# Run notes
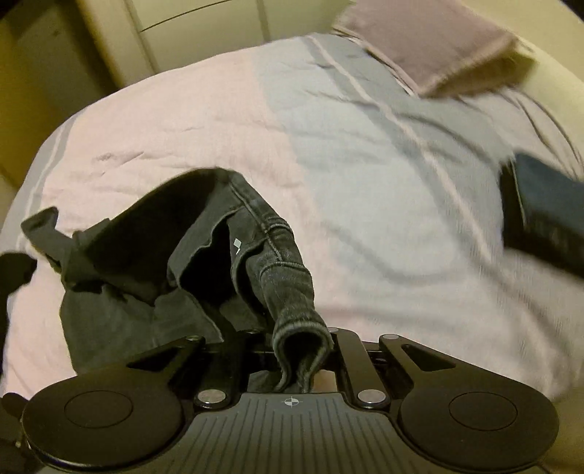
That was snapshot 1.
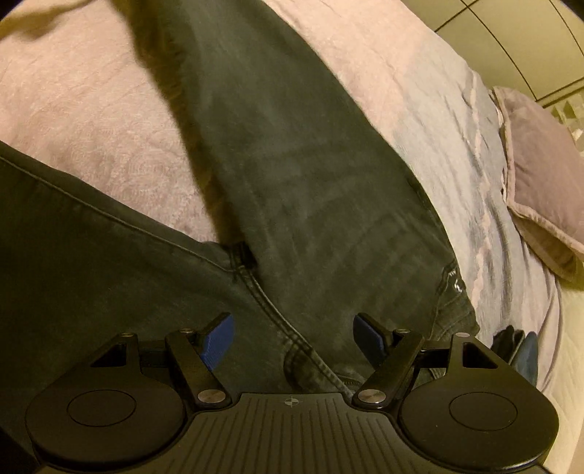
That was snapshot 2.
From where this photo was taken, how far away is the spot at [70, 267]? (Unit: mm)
Around 149 mm.
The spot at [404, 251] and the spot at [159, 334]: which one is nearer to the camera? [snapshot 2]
Pretty sure it's the spot at [159, 334].
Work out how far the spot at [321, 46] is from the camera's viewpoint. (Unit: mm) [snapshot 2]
330 mm, roughly.
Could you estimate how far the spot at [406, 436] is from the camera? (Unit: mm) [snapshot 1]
Approximately 40 mm.
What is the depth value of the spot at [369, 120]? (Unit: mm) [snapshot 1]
It's 574 mm away.
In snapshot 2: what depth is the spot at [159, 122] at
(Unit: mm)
It's 205 mm away.
